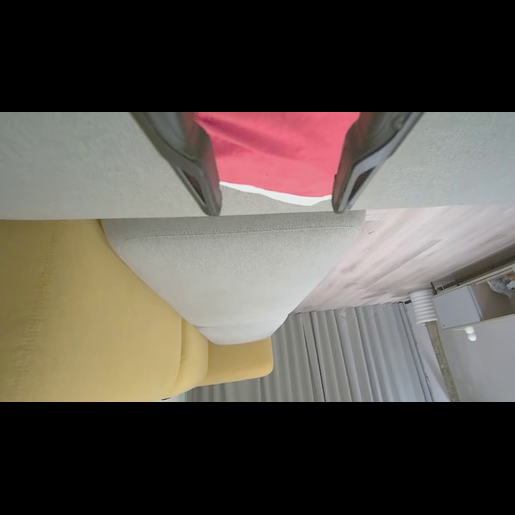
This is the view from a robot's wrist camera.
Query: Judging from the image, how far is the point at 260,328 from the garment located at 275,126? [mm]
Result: Approx. 1697 mm
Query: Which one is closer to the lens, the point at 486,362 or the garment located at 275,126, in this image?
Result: The garment located at 275,126
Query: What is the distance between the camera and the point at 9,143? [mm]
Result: Approx. 242 mm
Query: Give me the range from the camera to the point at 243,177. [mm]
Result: Approx. 242 mm
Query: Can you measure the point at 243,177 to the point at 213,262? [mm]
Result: Approx. 394 mm
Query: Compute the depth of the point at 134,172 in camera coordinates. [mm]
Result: Approx. 288 mm
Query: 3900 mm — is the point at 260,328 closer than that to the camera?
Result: Yep
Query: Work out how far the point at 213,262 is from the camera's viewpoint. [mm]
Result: Approx. 618 mm
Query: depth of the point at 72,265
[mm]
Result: Approx. 513 mm
